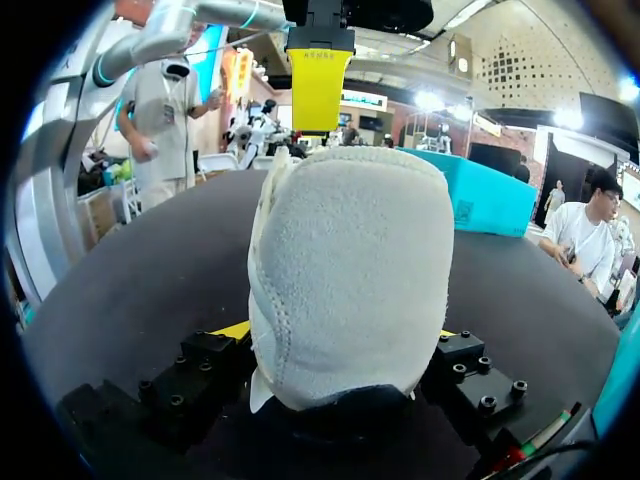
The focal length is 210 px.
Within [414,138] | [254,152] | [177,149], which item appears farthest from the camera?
[414,138]

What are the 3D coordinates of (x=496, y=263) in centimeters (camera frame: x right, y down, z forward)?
(25.8, 2.8, 26.1)

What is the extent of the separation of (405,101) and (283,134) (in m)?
4.879

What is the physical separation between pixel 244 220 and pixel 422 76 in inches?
276.41

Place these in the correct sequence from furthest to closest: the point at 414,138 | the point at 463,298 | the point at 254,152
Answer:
the point at 414,138 → the point at 254,152 → the point at 463,298

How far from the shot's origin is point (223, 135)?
356.0 centimetres

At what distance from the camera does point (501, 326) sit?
0.146 meters

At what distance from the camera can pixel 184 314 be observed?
0.442 feet

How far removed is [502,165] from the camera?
13.224ft

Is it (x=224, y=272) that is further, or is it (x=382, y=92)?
(x=382, y=92)

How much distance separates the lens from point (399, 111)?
17.488 feet

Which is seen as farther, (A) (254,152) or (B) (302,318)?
(A) (254,152)

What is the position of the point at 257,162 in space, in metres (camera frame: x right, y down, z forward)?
(-0.524, -0.573, 1.298)

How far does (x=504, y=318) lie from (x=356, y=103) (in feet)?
23.611

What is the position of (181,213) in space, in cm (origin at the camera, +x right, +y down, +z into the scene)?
(-30.0, -6.4, 33.3)

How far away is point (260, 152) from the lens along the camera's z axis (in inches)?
111.33

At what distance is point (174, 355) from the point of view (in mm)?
100

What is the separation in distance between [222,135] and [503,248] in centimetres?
479.9

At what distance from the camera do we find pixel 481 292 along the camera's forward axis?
0.196 metres

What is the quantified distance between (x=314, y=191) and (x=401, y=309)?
4.0 centimetres

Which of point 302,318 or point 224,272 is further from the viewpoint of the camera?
point 224,272

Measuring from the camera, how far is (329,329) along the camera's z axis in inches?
2.10

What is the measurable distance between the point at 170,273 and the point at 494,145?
6.659 metres
